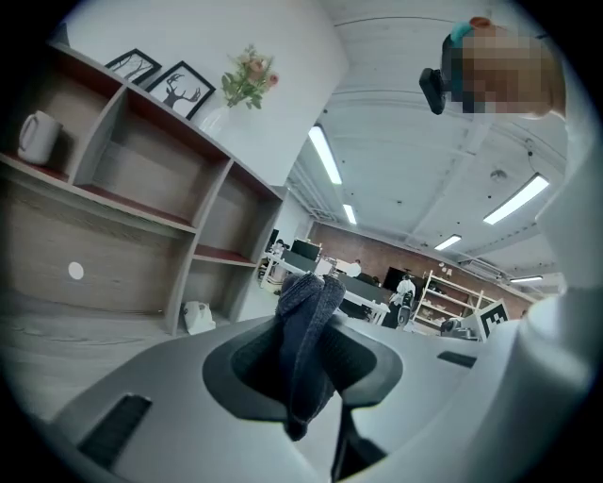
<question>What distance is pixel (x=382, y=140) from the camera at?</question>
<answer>Roughly 1.61 metres</answer>
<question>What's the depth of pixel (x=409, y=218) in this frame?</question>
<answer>Roughly 3.12 metres</answer>
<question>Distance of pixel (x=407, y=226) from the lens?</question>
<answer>Roughly 3.51 metres</answer>
